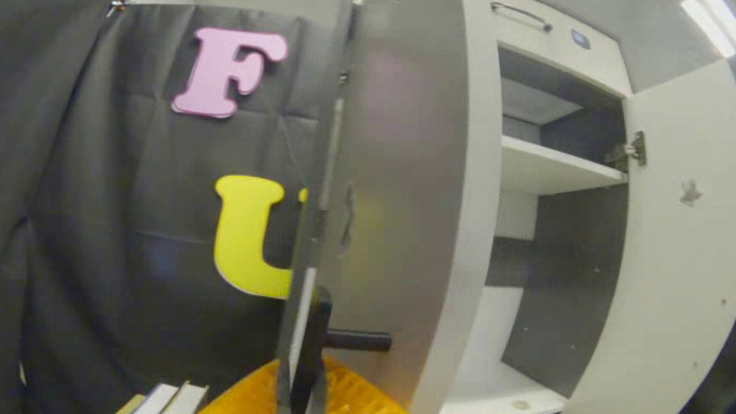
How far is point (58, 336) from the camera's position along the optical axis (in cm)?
57.0

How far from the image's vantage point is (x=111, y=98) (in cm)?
67.7

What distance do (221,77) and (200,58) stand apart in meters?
0.092

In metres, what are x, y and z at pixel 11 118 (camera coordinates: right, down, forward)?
(-0.843, -0.239, 0.462)

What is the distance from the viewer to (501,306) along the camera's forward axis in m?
0.631

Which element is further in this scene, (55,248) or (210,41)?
(210,41)

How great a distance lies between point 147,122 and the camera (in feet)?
2.332

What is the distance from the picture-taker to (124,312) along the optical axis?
0.641 metres

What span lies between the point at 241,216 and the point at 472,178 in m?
0.694

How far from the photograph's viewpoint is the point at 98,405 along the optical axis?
0.582m

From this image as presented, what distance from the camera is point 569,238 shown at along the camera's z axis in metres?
0.551

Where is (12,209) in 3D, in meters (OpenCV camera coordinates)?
(-0.869, 0.026, 0.511)

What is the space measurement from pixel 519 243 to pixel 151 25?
3.814 ft

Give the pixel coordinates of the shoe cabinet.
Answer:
(549,168)

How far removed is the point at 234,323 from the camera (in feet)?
2.339

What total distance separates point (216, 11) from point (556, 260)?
3.747ft
